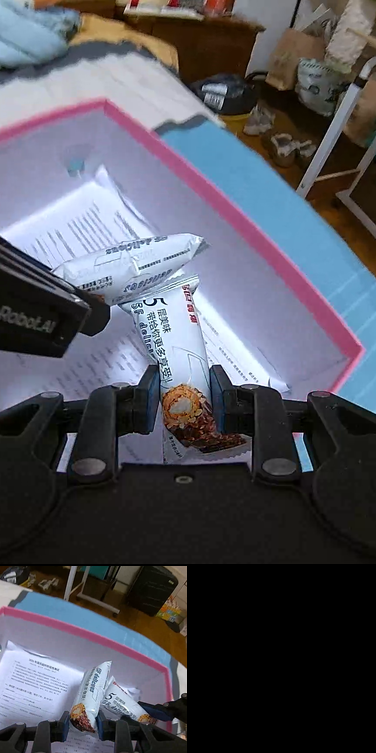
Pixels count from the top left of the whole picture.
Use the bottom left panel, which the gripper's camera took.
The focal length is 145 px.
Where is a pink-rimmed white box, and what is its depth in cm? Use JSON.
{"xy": [48, 621], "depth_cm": 18.4}
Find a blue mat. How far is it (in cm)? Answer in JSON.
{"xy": [99, 617], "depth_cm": 37.9}
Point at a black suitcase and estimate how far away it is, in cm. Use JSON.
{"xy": [151, 586], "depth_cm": 98.5}
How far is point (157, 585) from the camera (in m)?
0.947
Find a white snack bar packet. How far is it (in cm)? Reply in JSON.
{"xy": [91, 694], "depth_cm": 15.3}
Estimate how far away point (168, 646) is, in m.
1.154
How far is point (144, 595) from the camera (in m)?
1.096
